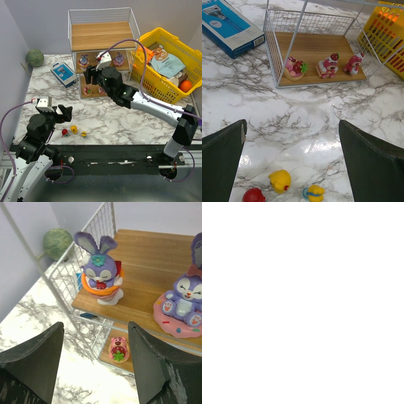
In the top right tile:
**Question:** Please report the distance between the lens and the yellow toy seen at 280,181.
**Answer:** Around 0.279 m

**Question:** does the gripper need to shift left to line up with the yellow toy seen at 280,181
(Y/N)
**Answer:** Y

